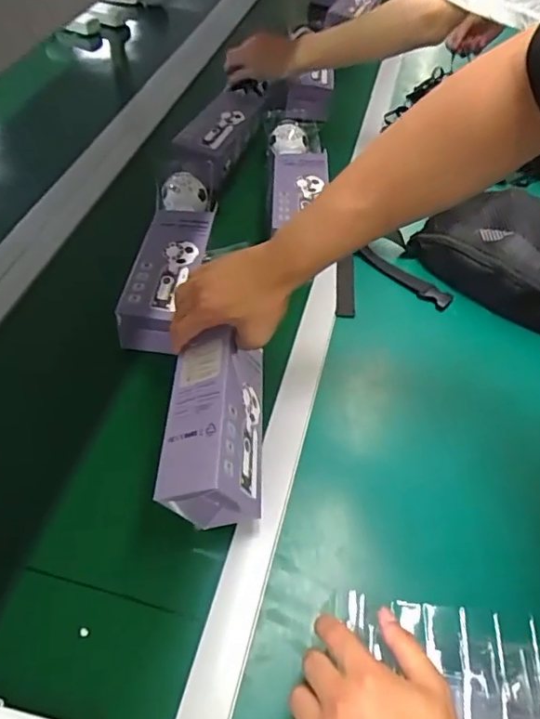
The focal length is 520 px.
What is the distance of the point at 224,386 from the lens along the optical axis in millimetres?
487

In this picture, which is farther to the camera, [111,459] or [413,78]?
[413,78]

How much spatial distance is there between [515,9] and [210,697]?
84.1 cm

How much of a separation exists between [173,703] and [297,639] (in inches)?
4.42

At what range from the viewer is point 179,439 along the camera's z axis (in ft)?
1.535

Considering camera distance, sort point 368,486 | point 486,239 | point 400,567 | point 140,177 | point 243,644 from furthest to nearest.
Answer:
point 140,177 → point 486,239 → point 368,486 → point 400,567 → point 243,644

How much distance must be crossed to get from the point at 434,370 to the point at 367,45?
0.468m

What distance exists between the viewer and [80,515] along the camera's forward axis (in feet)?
1.660

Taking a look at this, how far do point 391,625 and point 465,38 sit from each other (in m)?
1.017

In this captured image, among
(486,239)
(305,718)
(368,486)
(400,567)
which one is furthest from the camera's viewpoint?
(486,239)

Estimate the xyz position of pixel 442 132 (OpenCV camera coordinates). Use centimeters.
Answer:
(12.5, -16.4, 37.5)

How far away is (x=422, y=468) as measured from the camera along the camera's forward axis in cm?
58.1

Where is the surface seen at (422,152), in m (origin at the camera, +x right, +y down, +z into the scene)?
(0.114, -0.154, 0.388)

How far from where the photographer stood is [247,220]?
2.717 ft

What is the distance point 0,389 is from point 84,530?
0.208 m

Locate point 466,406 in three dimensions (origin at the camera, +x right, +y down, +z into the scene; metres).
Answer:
(0.236, 0.056, 0.627)

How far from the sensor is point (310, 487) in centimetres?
52.9

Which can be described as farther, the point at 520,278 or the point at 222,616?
the point at 520,278

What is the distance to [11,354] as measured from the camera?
610mm

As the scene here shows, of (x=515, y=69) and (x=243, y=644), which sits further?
(x=243, y=644)

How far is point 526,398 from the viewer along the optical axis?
0.626 metres

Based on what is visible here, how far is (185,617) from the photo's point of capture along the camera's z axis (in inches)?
17.99
